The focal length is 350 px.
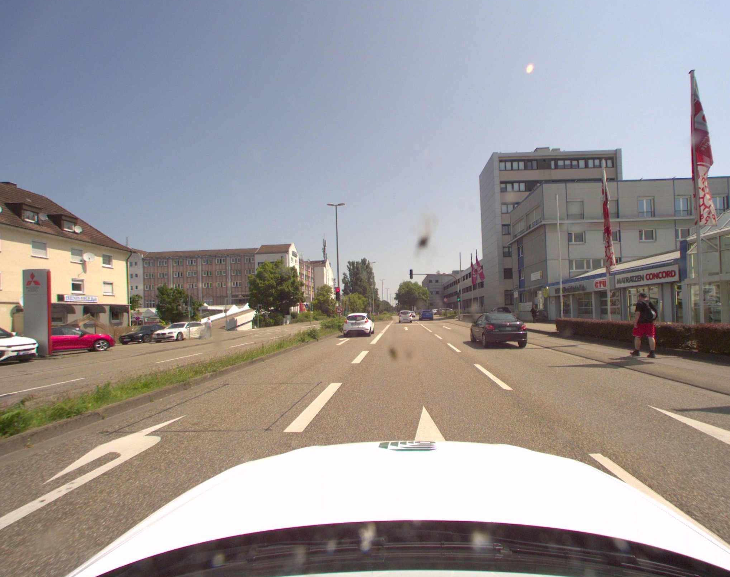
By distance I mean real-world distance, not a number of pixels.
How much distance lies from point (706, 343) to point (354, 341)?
13.7 metres

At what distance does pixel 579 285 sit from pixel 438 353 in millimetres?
21177

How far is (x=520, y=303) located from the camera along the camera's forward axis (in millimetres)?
38107

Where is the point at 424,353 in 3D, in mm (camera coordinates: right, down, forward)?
(2158, 2247, 11971)

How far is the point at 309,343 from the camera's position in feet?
56.2

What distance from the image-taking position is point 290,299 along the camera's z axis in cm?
5720

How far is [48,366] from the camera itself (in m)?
15.3

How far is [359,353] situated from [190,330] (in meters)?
22.2

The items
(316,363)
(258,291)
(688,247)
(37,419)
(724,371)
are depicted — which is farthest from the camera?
(258,291)

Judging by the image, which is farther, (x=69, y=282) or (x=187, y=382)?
(x=69, y=282)

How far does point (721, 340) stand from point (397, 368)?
811cm

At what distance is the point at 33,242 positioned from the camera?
1271 inches

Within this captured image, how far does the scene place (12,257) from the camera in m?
30.5

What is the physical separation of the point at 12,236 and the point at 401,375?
36496 mm

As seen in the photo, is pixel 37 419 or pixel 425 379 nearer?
pixel 37 419

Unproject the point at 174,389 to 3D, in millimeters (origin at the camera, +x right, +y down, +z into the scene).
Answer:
(-3685, 1973, 7209)

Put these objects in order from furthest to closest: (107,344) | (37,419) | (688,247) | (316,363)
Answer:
(107,344), (688,247), (316,363), (37,419)

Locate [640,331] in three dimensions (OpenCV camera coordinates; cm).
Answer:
(784, 120, 903)

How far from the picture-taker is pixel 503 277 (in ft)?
165

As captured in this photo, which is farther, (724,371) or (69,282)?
(69,282)

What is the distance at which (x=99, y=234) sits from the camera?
4014cm

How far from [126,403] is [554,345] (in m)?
12.9

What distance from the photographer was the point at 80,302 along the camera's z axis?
117 ft
